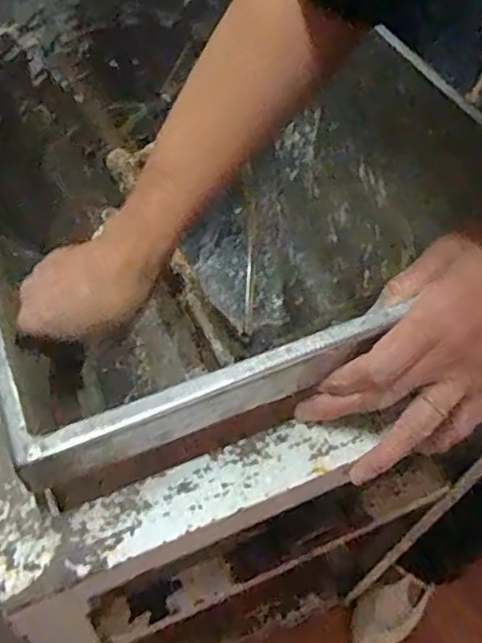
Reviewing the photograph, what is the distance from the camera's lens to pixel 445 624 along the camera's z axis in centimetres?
118.3

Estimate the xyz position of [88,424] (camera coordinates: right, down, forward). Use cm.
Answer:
(-7.5, 5.0, 30.9)

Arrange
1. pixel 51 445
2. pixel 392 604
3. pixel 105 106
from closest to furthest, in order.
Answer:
pixel 51 445 < pixel 105 106 < pixel 392 604

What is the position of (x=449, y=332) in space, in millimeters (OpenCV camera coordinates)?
(110, 5, 345)

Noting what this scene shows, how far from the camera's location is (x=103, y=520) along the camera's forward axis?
346 millimetres

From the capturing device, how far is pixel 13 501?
1.138ft

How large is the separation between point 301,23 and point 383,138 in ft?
0.80

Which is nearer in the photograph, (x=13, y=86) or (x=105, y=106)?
(x=13, y=86)

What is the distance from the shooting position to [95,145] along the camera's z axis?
745 millimetres

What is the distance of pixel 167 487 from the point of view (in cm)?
36.0

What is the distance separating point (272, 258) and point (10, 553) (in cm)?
55.3

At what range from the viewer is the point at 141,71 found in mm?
700

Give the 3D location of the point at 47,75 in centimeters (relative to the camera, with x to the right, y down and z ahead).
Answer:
(-20.6, -26.2, 65.2)

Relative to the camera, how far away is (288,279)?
2.633ft

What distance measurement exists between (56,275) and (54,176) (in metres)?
0.35

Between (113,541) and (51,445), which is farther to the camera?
(113,541)

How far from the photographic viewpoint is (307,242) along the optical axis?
0.78 m

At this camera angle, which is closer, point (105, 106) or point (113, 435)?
point (113, 435)

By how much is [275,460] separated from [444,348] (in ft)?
0.37

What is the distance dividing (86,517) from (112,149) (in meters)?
0.53

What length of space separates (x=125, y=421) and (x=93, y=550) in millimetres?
77

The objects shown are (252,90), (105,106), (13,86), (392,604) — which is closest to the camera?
(252,90)

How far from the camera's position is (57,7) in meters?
0.59
